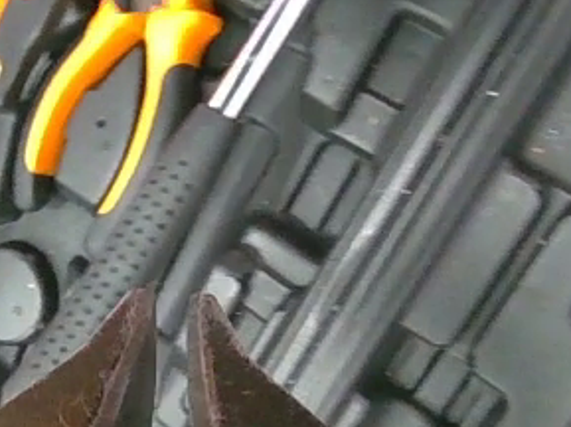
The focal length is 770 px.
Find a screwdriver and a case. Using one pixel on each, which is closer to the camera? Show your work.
Screwdriver: pixel (155, 222), depth: about 23.3 cm
Case: pixel (528, 196), depth: about 19.5 cm
Depths: 19.5 < 23.3
Closer: case
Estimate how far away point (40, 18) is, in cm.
25.0
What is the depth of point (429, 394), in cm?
22.5
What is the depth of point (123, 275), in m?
0.24
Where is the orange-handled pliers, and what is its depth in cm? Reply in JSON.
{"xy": [176, 30], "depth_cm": 23.6}
